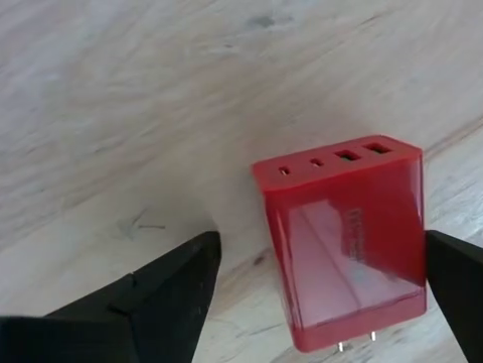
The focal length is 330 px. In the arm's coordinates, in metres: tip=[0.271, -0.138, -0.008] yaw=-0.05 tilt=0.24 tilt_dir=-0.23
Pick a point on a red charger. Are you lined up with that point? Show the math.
Red charger: at (350, 253)
Going straight down, the gripper lands at: (317, 241)
Error right in the image ≈ 0.002 m
Error up in the image ≈ 0.009 m (measured in the arm's xy plane; from this camera angle, the point appears below the landing spot)
Image right, in the arm's axes = (cos(yaw), sin(yaw)) = (cos(-0.05), sin(-0.05)) = (0.999, -0.050)
Image up, in the arm's axes = (-sin(yaw), cos(yaw)) = (0.050, 0.999)
Move = error right × image right + error up × image up = 0.002 × (0.999, -0.050) + 0.009 × (0.050, 0.999) = (0.002, 0.009) m
New position = tip + move = (0.271, -0.138) + (0.002, 0.009) = (0.273, -0.129) m
Distance to move = √(0.002² + 0.009²) = 0.009 m
Lined up (within 0.02 m)? 0.009 < 0.02, so yes
